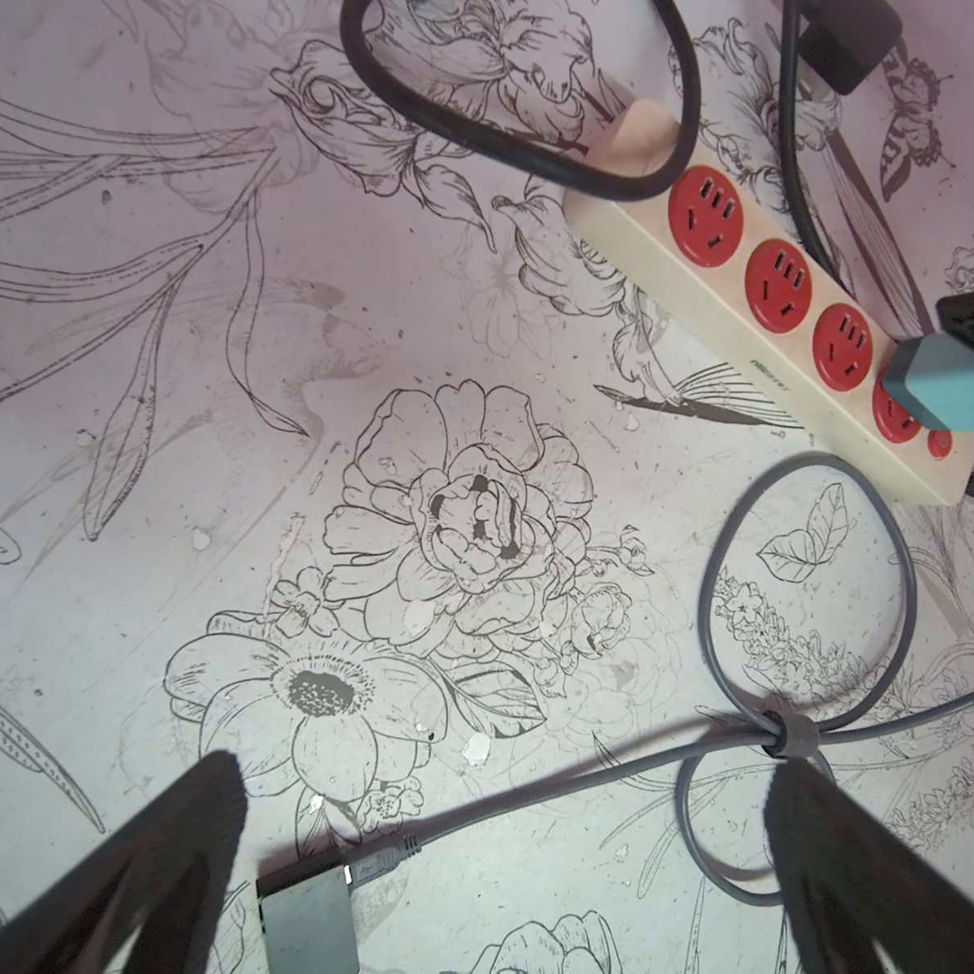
Q1. How far is the cream power strip at column 700, row 245 in front of your fingers, counting only the gripper's forward direction?
[a] 0.171 meters
[b] 0.375 meters
A1. a

Q2. Is the cream power strip at column 700, row 245 left or right of the gripper, and by how much?
[a] right 0.076 meters
[b] left 0.076 meters
A2. a

